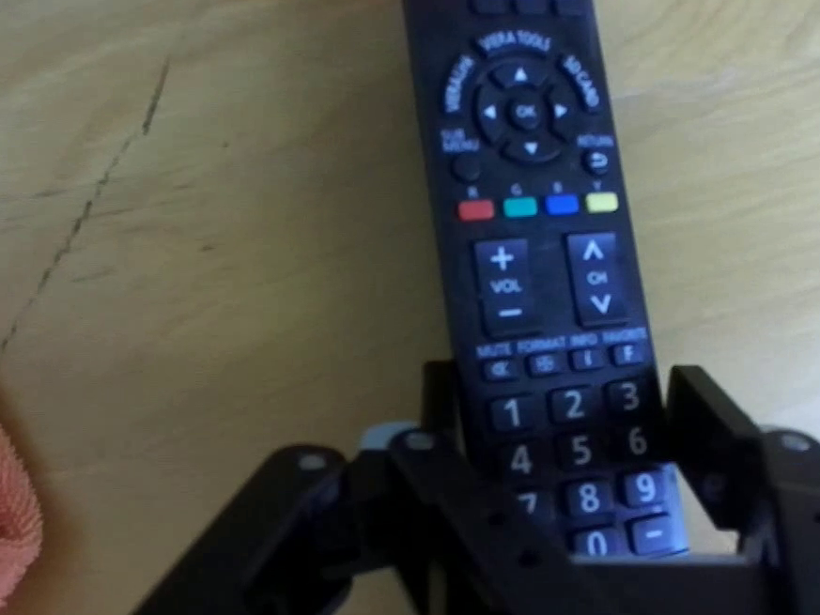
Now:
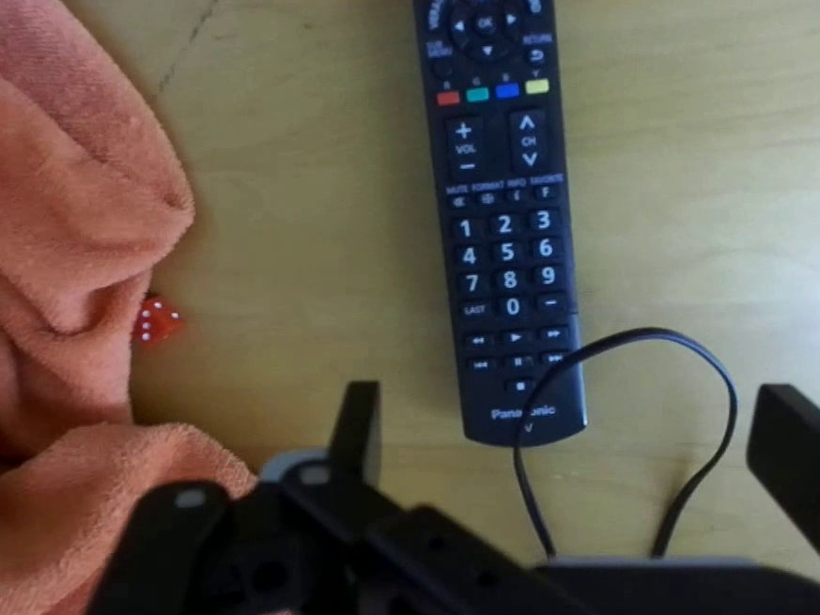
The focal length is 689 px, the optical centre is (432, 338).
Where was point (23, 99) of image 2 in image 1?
out of view
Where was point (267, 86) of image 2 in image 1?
[151, 335]
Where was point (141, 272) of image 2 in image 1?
out of view
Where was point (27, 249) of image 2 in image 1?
out of view
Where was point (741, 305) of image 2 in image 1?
out of view
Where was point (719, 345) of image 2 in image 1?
out of view
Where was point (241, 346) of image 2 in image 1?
out of view
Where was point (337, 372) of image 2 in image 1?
out of view
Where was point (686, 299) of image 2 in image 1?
out of view
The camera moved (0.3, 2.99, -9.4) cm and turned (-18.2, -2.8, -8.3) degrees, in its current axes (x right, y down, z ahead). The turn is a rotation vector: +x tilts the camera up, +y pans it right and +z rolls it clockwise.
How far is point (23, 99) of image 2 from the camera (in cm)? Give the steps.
In image 1: out of view, so can't triangulate
Depth by eye ≈ 25.8 cm
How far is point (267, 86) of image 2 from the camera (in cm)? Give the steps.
In image 1: (151, 335)
Lens distortion: small
Corrected for the turn = (151, 335) rotated by (18.2, 2.8, 8.3) degrees = (193, 70)
Disparity in x = 193 - 267 = -74 px
Pixels from centre = 193 - 432 = -239 px
Depth = (focal length * move right - pixels from centre * move ahead) / disparity = (689 * 0.3 - (-239) * (-9.4)) / (-74) = (206.7 - 2246.6) / (-74) = -2039.9 / (-74) = 27.6 cm
